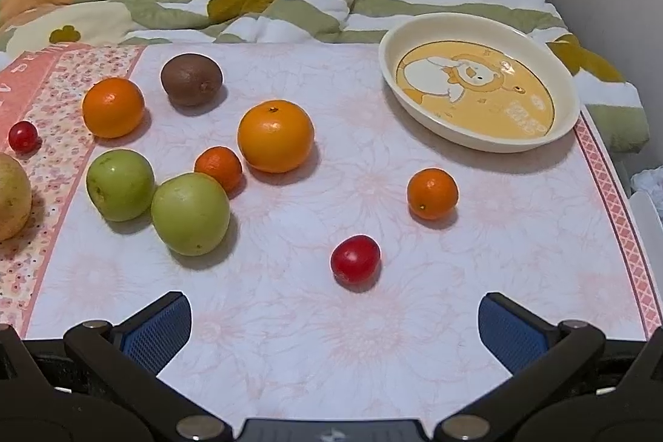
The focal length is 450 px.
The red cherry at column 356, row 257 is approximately 3 centimetres in width.
